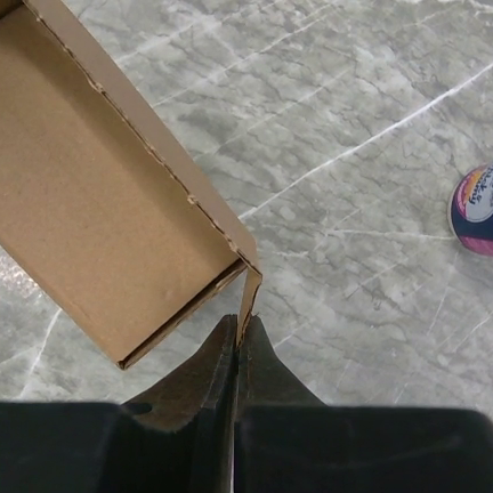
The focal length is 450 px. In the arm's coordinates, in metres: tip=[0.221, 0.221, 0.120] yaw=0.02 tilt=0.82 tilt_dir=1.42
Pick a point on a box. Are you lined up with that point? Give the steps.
Box: at (23, 116)
Spot straight below the gripper: (214, 290)
Offset right in the image: about -0.066 m
Offset up in the image: about 0.066 m
Image right, in the arm's axes = (cos(yaw), sin(yaw)) = (cos(0.02), sin(0.02)) = (1.000, 0.020)
Image up, in the arm's axes = (-sin(yaw), cos(yaw)) = (-0.020, 1.000)
Move = offset right * image right + offset up * image up = -0.066 * (1.000, 0.020) + 0.066 * (-0.020, 1.000) = (-0.067, 0.065) m
Target = tip + move = (0.221, 0.221) + (-0.067, 0.065) = (0.154, 0.286) m
Length of the move = sqrt((-0.067)^2 + 0.065^2) = 0.093 m
Lined up (within 0.02 m)? 0.093 >= 0.02, so no
